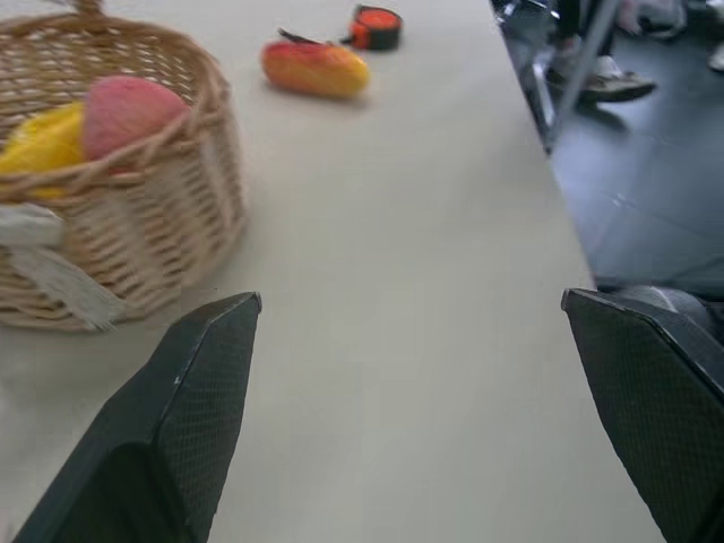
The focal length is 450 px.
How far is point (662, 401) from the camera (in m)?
0.069
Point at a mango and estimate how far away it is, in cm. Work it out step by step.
Position in the image: (328, 70)
Edge pixels: (262, 62), (368, 75)
Size in pixels = sqrt((368 - 262)^2 + (75 - 62)^2) = 107 px
True size: about 11.1 cm
Depth = focal length * true size / size in pixels = 450 * 11.1 / 107 = 46.7 cm
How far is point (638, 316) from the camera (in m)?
0.077
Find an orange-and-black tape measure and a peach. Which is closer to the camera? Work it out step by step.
Orange-and-black tape measure: pixel (376, 28), depth: about 51.2 cm
Peach: pixel (129, 108), depth: about 24.0 cm
Comparison: 24.0 < 51.2
Closer to the camera: peach
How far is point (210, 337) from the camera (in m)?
0.074
